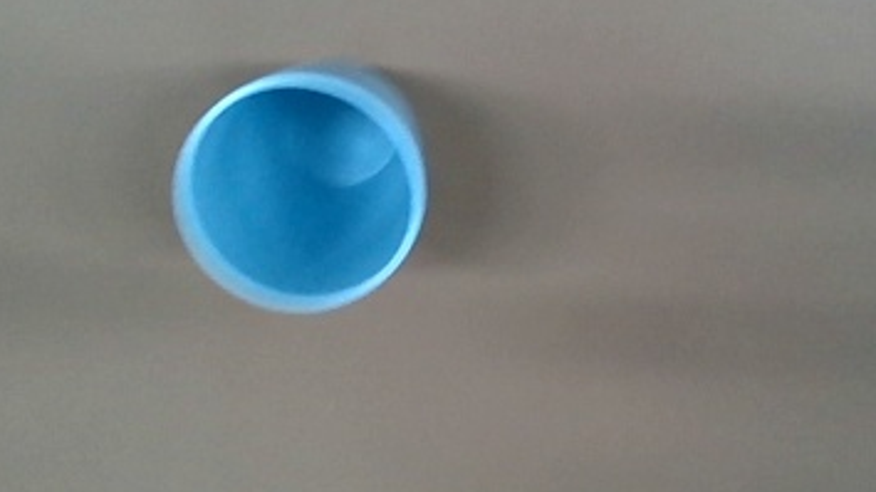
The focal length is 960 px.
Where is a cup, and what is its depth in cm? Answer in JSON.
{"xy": [298, 176], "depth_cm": 40.2}
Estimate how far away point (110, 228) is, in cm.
41.8
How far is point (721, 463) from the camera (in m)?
0.464
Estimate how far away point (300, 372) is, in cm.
44.2
